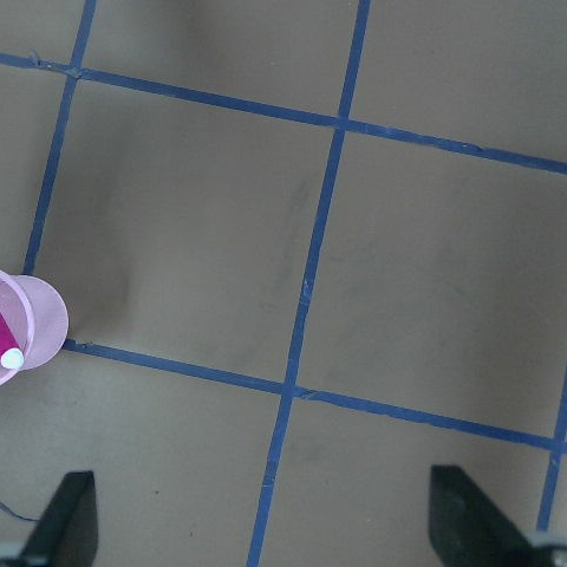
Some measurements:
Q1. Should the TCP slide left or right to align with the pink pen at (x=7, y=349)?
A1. The answer is left.

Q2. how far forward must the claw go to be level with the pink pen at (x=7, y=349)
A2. About 21.4 cm.

